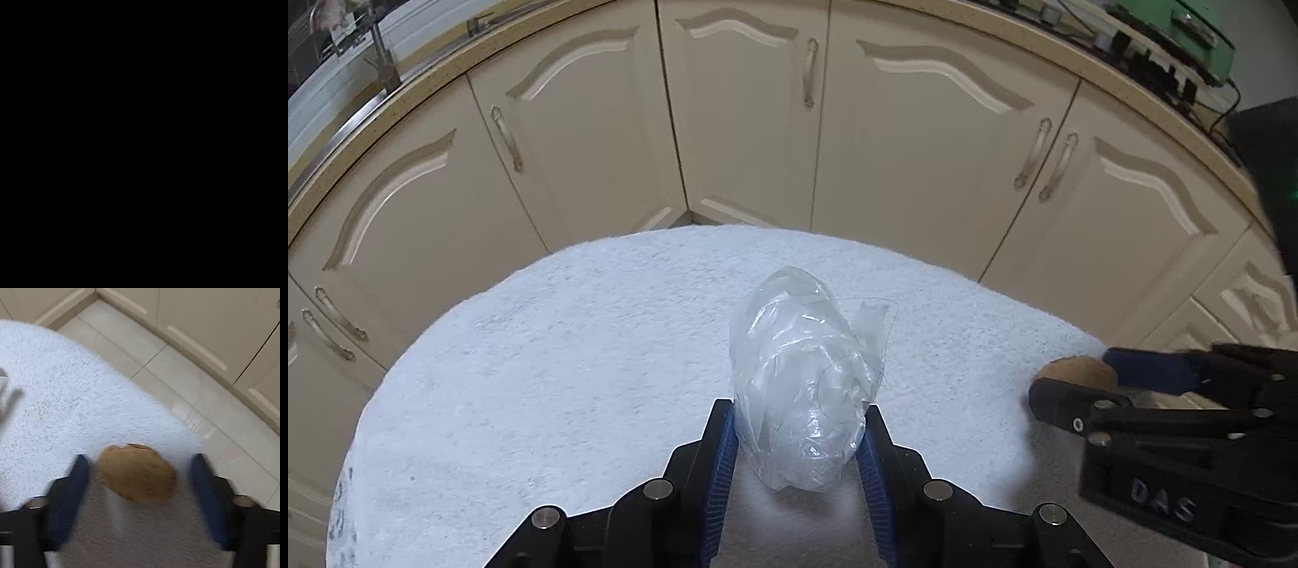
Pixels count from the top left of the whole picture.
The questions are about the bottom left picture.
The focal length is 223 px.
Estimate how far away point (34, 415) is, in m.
0.130
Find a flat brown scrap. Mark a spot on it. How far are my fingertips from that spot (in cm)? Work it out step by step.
Where the fingertips would meet: at (139, 462), depth ≈ 12.9 cm
Flat brown scrap: at (137, 472), depth ≈ 10.0 cm
Forward = object depth − fingertip depth = 10.0 − 12.9 = -2.9 cm
Right of the fingertips ≈ -0.1 cm
Down from the fingertips ≈ -0.3 cm
Distance = √(forward² + right² + down²) = √((-2.9)² + (-0.1)² + (-0.3)²) = 2.9 cm
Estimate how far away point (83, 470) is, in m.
0.100
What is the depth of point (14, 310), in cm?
72.4
